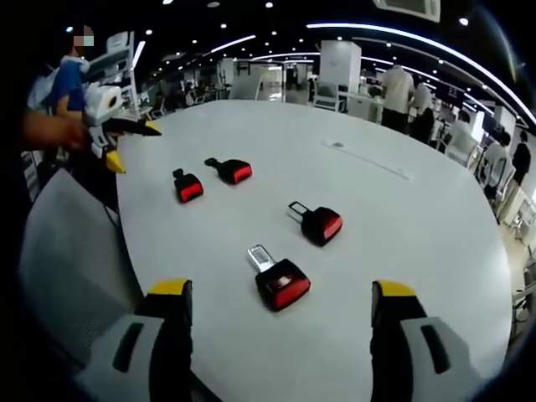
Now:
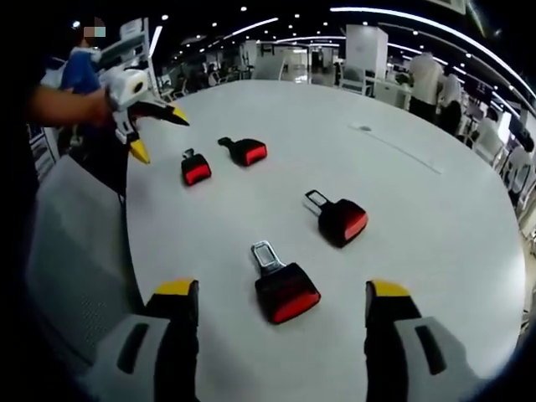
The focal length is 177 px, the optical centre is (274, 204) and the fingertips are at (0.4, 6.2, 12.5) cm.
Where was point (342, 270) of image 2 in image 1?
[324, 263]
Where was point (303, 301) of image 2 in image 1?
[297, 290]
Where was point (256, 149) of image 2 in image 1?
[242, 169]
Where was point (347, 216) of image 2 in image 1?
[325, 220]
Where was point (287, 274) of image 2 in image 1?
[281, 268]
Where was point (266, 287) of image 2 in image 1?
[265, 280]
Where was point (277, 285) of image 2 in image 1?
[274, 278]
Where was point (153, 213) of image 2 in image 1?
[151, 226]
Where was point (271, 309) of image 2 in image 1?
[271, 298]
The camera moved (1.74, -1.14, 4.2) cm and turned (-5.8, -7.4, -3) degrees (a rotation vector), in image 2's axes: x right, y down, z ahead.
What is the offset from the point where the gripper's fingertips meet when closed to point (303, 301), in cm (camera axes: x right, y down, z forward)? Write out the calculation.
In image 1: (297, 290)
Lens distortion: too large to triangulate
Depth ≈ 13.5 cm
Right of the camera ≈ 2.5 cm
Down from the camera ≈ 8.4 cm
Offset = (right, down, depth) − fingertips = (2.5, 8.4, 13.5) − (0.4, 6.2, 12.5) = (2.1, 2.2, 1.0) cm
Would the fingertips close on that exact spot? no
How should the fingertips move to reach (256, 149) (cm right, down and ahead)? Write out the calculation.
In image 1: (242, 169)
Lens distortion: small
Corrected for the turn = (242, 169) rotated by (5.8, 7.4, 3) degrees = (267, 150)
Shift in x = 267 − 256 = 11 px
Pixels from centre = 267 − 274 = -7 px
Depth = (focal length × move right − pixels from centre × move ahead) ÷ shift = (177 × 1.74 − (-7) × 4.2) ÷ 11 = (307.98 − (-29.4)) ÷ 11 = 337.38 ÷ 11 = 30.7 cm
Right of the camera ≈ -3.3 cm
Down from the camera ≈ -9.9 cm
Offset = (right, down, depth) − fingertips = (-3.3, -9.9, 30.7) − (0.4, 6.2, 12.5) = (-3.7, -16.1, 18.2) cm
Would the fingertips close on that exact spot? no
